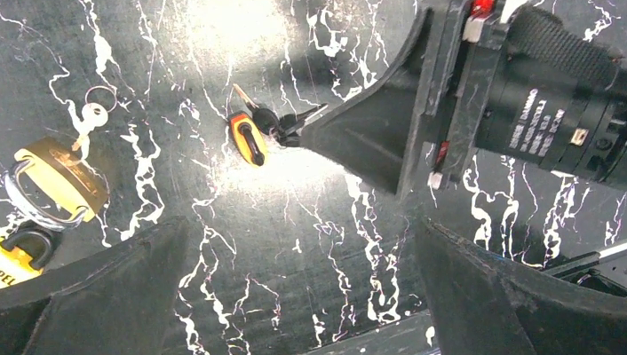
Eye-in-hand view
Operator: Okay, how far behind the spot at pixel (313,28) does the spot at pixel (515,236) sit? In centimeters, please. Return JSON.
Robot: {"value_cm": 13.3}
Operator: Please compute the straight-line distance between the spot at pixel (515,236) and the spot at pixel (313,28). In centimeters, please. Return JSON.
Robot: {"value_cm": 34.7}
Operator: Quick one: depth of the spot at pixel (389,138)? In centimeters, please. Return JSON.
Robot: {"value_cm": 20.7}
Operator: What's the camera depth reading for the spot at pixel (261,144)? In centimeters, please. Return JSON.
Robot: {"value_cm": 34.2}
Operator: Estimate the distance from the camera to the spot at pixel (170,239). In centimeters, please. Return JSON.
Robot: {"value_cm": 12.9}
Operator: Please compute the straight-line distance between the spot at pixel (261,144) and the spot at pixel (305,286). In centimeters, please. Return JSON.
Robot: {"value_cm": 16.4}
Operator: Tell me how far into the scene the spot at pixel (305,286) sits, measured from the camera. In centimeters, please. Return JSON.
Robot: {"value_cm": 40.7}
